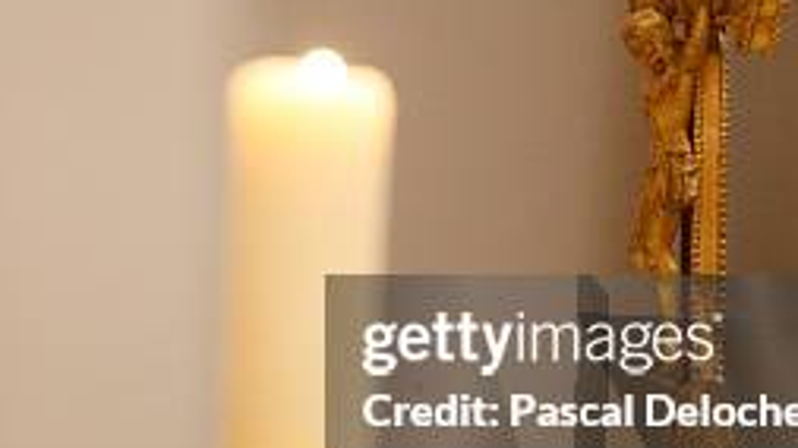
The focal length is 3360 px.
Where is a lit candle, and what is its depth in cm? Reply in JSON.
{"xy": [291, 260], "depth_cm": 126.2}
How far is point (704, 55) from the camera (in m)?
1.81
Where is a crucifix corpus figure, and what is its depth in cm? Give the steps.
Location: (667, 130)
Opposite edges: (660, 272), (670, 20)
Apparent span = √((670 - 660)² + (272 - 20)²) = 252 px
Real span ≈ 13.6 cm
Depth = focal length · real span / apparent span = 3360 · 13.6 / 252 = 181.3 cm
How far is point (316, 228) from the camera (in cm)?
126.0
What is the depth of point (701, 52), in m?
1.81
